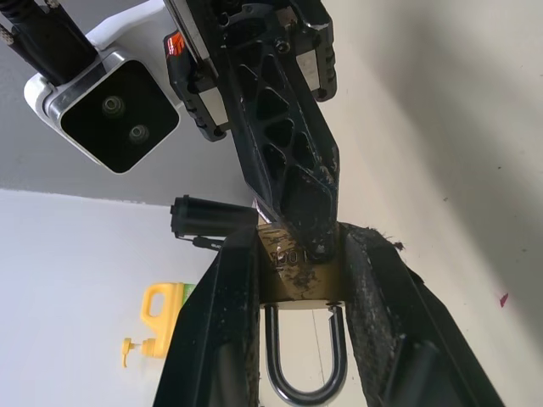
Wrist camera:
(1) From where this photo was taken, how far away is the brass padlock at 293,272?
Solution: 3.3 in
(2) From where this photo was taken, how far away is the spot at pixel 415,20?
Solution: 9.1 in
(3) From where this photo was taken, how far away is the spot at pixel 503,145?
Solution: 6.1 in
(4) From where this photo was taken, how far away is the spot at pixel 454,235?
Solution: 7.1 in
(5) From where this photo was taken, how far away is the spot at pixel 532,121?
Solution: 5.6 in
(6) From where this photo was taken, how far away is the spot at pixel 256,178?
Solution: 3.7 in
